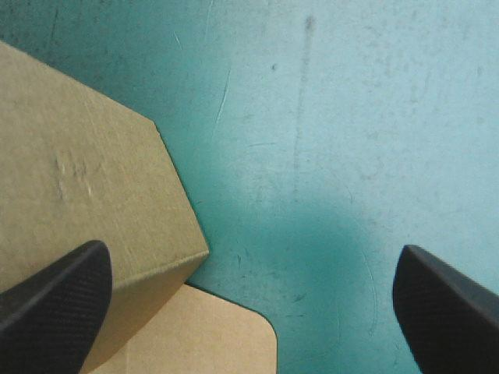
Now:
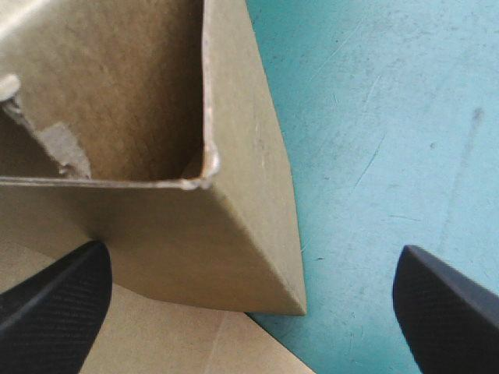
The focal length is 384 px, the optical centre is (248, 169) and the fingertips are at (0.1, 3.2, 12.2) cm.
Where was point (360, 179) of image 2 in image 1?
[218, 118]
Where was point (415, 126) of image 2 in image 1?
[255, 50]
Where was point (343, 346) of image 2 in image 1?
[234, 268]
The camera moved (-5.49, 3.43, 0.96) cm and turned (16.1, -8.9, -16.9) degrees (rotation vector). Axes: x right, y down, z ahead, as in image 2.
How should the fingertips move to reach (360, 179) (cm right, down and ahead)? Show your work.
Same point in image 1: (218, 118)
Lens distortion: small
Corrected for the turn = (218, 118) rotated by (-16.1, 8.9, 16.9) degrees = (277, 228)
Parallax in x = 277 - 360 = -83 px
Pixels from centre = 277 - 248 = 29 px
Depth = (focal length * move right - pixels from centre * move ahead) / parallax = (384 * (-5.49) - 29 * 0.96) / (-83) = (-2108.16 - 27.84) / (-83) = -2136 / (-83) = 25.7 cm
Right of the camera = (x - centre x) * depth / focal length = (360 - 248) * 25.7 / 384 = 7.5 cm
Down from the camera = (y - centre y) * depth / focal length = (179 - 169) * 25.7 / 384 = 0.7 cm
From the fingertips = (right, down, depth) - fingertips = (7.5, 0.7, 25.7) - (0.1, 3.2, 12.2) = (7.4, -2.5, 13.5) cm
Would closing now pinch that exact spot? no
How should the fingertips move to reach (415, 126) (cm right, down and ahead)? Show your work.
Same point in image 1: (255, 50)
Lens distortion: small
Corrected for the turn = (255, 50) rotated by (-16.1, 8.9, 16.9) degrees = (331, 175)
Parallax in x = 331 - 415 = -84 px
Pixels from centre = 331 - 248 = 83 px
Depth = (focal length * move right - pixels from centre * move ahead) / parallax = (384 * (-5.49) - 83 * 0.96) / (-84) = (-2108.16 - 79.68) / (-84) = -2187.84 / (-84) = 26.0 cm
Right of the camera ~ 11.2 cm
Down from the camera ~ -2.9 cm
From the fingertips = (right, down, depth) - fingertips = (11.2, -2.9, 26.0) - (0.1, 3.2, 12.2) = (11.1, -6.1, 13.8) cm
Would closing now pinch that exact spot? no
